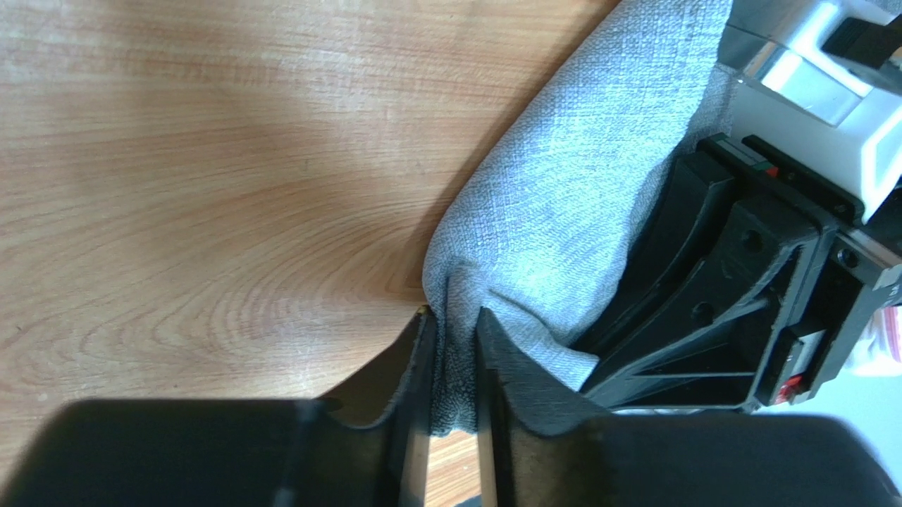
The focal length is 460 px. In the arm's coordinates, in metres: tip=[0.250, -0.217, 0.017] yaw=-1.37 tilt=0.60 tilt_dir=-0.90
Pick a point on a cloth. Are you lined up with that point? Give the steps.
Cloth: pixel (543, 220)
Going straight down, the gripper lands at: (437, 296)
Gap right in the picture ≈ 0.033 m
Gap up in the picture ≈ 0.026 m
Picture right, in the arm's axes = (cos(yaw), sin(yaw)) = (cos(-1.37), sin(-1.37)) = (0.199, -0.980)
Picture up, in the arm's axes = (-sin(yaw), cos(yaw)) = (0.980, 0.199)
Move = gap right × picture right + gap up × picture up = 0.033 × (0.199, -0.980) + 0.026 × (0.980, 0.199) = (0.032, -0.027) m
New position = tip + move = (0.250, -0.217) + (0.032, -0.027) = (0.282, -0.244) m
Distance to move = √(0.032² + (-0.027)²) = 0.042 m
Lined up (within 0.02 m)? 0.042 ≥ 0.02, so no
